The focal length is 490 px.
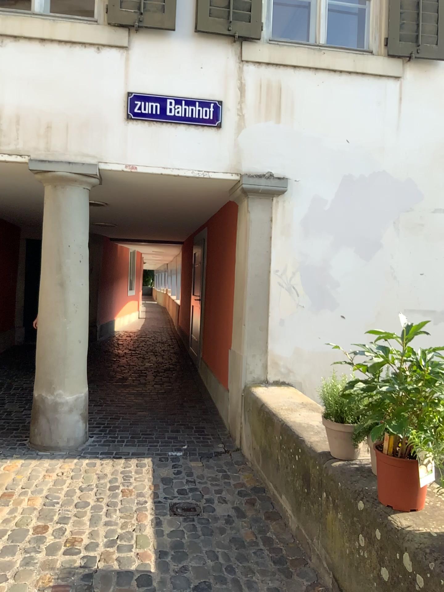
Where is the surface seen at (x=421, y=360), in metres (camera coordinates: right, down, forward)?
(0.70, 0.24, 1.76)

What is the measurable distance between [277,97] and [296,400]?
2450 millimetres

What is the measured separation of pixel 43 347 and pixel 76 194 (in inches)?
48.2

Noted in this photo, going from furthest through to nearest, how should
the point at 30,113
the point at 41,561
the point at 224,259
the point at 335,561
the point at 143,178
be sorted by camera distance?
the point at 224,259
the point at 143,178
the point at 30,113
the point at 41,561
the point at 335,561

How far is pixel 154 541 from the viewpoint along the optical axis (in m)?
2.64

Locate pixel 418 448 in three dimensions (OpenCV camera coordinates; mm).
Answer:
(665, 525, 1680)

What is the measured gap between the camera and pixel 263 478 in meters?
3.43

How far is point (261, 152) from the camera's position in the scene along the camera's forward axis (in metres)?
4.09

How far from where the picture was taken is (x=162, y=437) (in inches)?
168

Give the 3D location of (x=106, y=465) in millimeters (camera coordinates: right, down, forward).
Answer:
(-855, 1251, 3625)

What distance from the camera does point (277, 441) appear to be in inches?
124

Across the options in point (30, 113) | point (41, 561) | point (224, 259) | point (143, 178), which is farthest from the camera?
point (224, 259)

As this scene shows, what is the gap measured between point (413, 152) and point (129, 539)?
373 centimetres

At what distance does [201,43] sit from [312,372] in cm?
283

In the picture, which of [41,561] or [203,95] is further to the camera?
[203,95]

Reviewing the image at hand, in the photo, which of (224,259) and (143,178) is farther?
(224,259)

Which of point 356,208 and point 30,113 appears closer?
point 30,113

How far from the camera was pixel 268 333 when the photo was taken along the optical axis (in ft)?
13.5

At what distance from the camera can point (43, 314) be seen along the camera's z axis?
12.7 feet

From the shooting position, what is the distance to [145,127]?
12.8ft

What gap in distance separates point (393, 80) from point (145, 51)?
211cm

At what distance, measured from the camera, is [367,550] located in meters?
1.95

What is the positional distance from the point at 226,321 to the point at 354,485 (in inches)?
109
